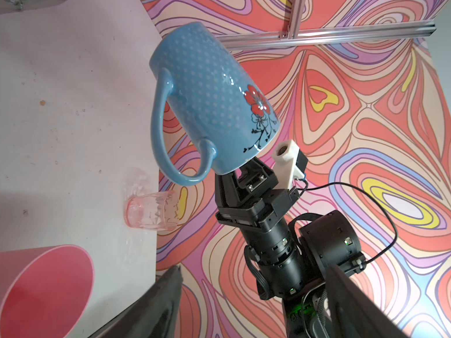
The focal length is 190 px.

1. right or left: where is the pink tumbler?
left
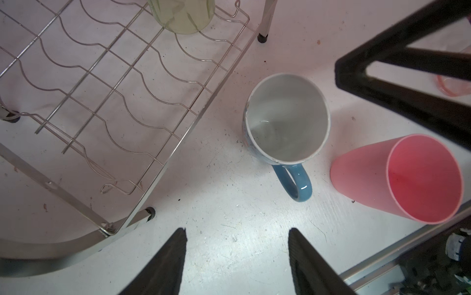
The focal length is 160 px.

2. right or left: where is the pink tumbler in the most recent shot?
right
